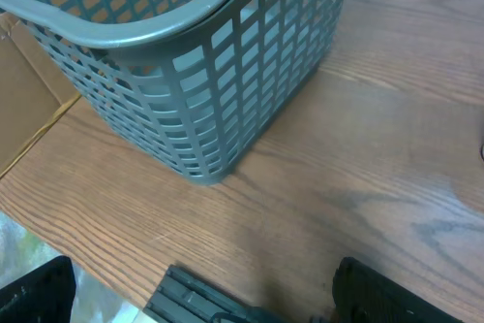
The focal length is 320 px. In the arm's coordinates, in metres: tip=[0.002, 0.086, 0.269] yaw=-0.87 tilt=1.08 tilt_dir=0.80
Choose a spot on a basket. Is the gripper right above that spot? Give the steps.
Basket: at (187, 60)
Going straight down, the gripper lands: below the picture
Offset right in the picture: about -0.019 m
Offset up in the picture: about 0.169 m
Picture right, in the arm's axes = (cos(yaw), sin(yaw)) = (cos(-0.87), sin(-0.87)) = (0.645, -0.764)
Picture up, in the arm's axes = (-sin(yaw), cos(yaw)) = (0.764, 0.645)
Move = offset right * picture right + offset up * picture up = -0.019 * (0.645, -0.764) + 0.169 * (0.764, 0.645) = (0.117, 0.124) m
New position = tip + move = (0.002, 0.086) + (0.117, 0.124) = (0.119, 0.210) m
Length of the move = sqrt(0.117^2 + 0.124^2) = 0.170 m
Lined up (within 0.02 m)? 0.170 >= 0.02, so no
